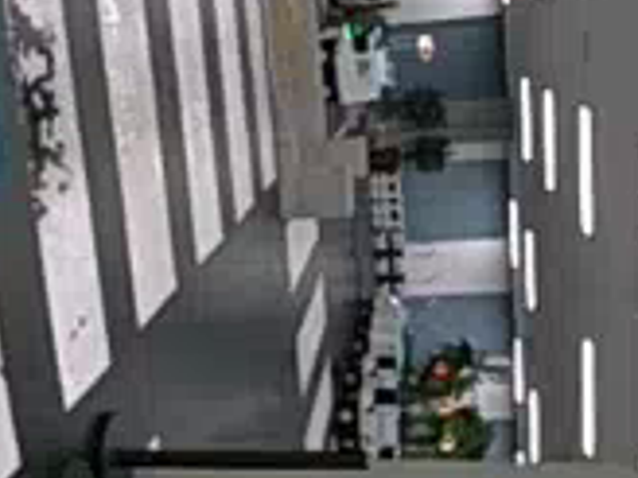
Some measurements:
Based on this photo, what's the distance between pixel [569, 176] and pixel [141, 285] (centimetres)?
A straight line from pixel [569, 176] to pixel [141, 285] would be 685.4 cm long.

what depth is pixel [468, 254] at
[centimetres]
From where the picture was taken, pixel [468, 254] is about 1358.8 cm away.

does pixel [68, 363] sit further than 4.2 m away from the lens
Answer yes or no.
no

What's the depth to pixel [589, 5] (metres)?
The range from the camera to pixel [589, 5] is 7.842 m.

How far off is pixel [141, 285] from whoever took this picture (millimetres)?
The depth of pixel [141, 285] is 3258 mm.

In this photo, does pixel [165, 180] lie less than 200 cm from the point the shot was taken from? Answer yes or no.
no

